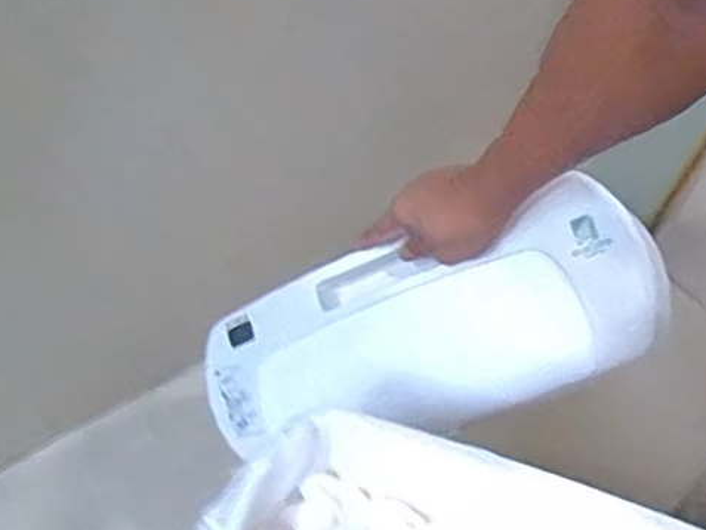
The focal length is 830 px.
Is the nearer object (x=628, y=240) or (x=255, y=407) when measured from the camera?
(x=628, y=240)

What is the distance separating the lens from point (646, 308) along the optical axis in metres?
0.660

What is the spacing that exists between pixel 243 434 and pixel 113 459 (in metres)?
0.249

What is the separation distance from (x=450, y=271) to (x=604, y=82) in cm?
23.6

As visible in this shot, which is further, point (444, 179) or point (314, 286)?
point (314, 286)

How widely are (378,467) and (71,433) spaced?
1.655ft

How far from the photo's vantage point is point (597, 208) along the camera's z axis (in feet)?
2.169

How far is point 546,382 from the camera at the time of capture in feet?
2.264

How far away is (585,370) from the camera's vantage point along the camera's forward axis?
67.8 cm

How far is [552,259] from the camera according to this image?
67.0 centimetres

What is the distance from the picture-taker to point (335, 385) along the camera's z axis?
73.9cm

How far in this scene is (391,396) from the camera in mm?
718

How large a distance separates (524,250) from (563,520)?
215 millimetres

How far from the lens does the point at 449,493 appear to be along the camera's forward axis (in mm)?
565

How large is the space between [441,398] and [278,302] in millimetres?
176

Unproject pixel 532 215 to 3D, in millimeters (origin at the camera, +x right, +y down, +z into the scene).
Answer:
(145, -40, 675)

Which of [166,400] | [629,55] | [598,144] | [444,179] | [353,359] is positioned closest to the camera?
[629,55]

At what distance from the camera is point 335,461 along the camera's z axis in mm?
556

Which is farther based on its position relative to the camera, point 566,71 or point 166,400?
point 166,400

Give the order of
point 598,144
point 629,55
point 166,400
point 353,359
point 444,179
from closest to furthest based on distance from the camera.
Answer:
point 629,55 → point 598,144 → point 444,179 → point 353,359 → point 166,400

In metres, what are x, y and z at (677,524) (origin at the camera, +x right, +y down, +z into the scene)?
(0.202, 0.162, 0.516)

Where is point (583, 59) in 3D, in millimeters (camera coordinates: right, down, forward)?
(138, -123, 499)

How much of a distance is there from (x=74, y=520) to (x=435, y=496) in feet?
1.687
